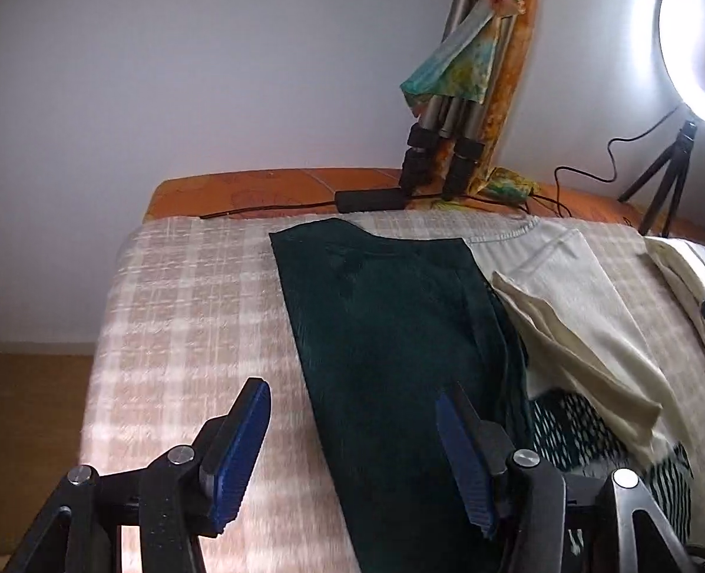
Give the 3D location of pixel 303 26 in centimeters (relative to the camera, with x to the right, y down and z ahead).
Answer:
(-4.3, -23.3, 26.0)

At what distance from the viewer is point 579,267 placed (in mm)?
321

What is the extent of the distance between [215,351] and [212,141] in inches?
8.95

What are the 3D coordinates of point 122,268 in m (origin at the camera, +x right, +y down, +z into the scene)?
(-0.186, -0.015, 0.249)

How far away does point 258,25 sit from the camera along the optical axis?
0.25 metres

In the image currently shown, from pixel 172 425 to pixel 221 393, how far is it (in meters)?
0.04

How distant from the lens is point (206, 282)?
0.25 metres

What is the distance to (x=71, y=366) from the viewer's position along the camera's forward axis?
0.51 m

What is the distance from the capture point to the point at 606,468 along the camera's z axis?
0.18m

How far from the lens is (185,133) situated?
12.35 inches

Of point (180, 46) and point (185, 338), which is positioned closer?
point (185, 338)

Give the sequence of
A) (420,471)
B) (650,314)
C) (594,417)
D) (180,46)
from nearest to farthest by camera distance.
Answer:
(420,471)
(594,417)
(180,46)
(650,314)

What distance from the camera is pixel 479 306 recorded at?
258mm

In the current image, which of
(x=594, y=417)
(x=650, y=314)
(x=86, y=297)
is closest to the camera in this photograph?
(x=594, y=417)

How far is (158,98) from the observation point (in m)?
0.28

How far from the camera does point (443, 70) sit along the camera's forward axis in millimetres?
245

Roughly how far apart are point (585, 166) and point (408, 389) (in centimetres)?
44.6

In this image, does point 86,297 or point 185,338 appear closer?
point 185,338

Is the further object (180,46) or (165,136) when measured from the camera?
(165,136)

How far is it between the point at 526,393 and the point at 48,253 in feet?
1.88

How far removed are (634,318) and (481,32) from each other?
308 mm

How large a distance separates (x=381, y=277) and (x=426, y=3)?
0.26 metres

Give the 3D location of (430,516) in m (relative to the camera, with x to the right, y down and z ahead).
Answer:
(0.042, 0.121, 0.160)
